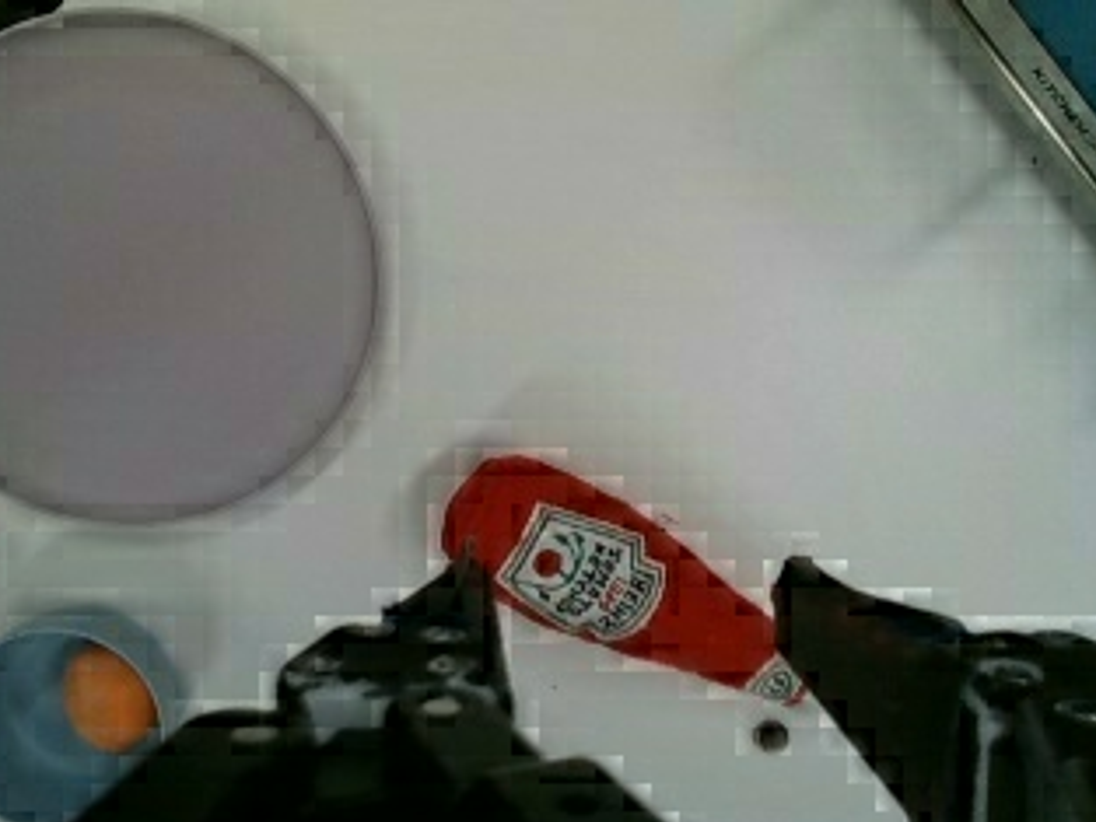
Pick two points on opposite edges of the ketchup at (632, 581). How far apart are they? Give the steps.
Real size ≈ 6.1 cm
Opposite edges: (602, 643), (660, 527)
Size in pixels = sqrt((660 - 602)^2 + (643 - 527)^2) = 130 px
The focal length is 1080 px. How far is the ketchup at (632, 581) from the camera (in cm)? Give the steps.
Distance from the camera = focal length * real size / size in pixels = 1080 * 6.1 / 130 = 50.7 cm
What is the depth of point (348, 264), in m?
0.51
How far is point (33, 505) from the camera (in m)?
0.52
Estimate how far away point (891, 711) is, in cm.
14.6
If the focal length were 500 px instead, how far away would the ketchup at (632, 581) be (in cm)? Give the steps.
Distance from the camera = focal length * real size / size in pixels = 500 * 6.1 / 130 = 23.5 cm
